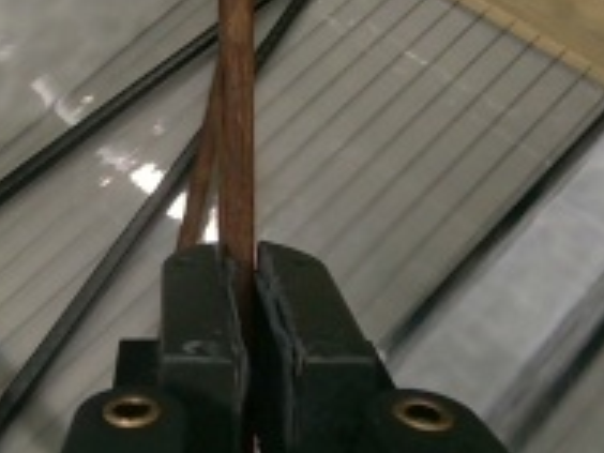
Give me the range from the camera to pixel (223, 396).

It's about 7.4 centimetres away.

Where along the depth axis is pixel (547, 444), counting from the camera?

20.6 centimetres, roughly.

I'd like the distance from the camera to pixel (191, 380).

Close to 7.3 centimetres.

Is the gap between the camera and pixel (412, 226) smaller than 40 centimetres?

yes

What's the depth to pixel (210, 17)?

Approximately 26.6 centimetres.

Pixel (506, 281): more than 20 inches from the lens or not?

no

